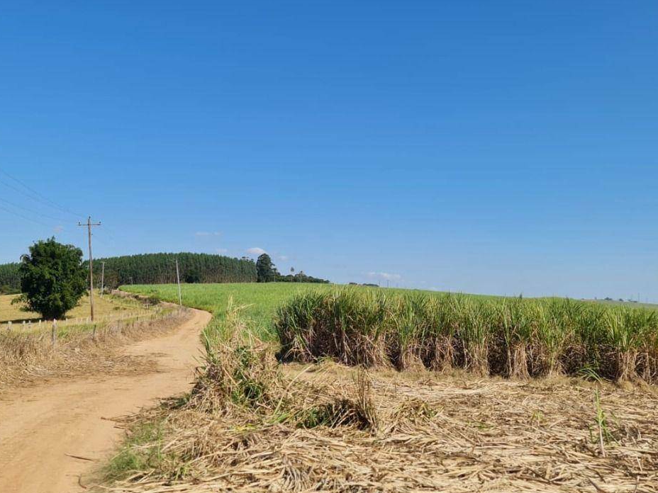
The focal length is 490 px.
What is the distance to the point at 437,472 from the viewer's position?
4443mm

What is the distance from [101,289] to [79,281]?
18.5 metres

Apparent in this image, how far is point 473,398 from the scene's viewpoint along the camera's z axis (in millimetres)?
7870

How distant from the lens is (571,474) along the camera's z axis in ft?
14.6

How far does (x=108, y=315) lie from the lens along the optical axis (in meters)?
45.5

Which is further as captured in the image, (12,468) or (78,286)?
(78,286)

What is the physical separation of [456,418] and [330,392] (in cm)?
164

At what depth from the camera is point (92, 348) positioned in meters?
15.6

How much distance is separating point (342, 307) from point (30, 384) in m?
7.39

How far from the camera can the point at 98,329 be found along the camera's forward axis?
18367mm

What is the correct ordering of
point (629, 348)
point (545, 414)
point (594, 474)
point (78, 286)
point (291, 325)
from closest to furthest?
point (594, 474) < point (545, 414) < point (629, 348) < point (291, 325) < point (78, 286)

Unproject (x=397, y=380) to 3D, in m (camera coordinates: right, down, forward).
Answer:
(1.35, 2.72, 9.87)

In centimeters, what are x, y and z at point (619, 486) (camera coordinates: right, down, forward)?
(243, 204, 422)

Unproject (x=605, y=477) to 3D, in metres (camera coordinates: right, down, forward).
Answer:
(2.44, 2.06, 4.45)

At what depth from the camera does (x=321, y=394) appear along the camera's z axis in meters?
6.49

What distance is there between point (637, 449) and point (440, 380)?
5131 millimetres

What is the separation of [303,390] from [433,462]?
237cm

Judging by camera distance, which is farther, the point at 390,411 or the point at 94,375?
the point at 94,375

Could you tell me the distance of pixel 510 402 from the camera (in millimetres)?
7570

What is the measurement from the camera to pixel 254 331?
25.7 ft

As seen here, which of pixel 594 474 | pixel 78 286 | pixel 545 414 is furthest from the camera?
pixel 78 286

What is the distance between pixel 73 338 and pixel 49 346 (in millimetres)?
2477

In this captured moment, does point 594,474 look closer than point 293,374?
Yes
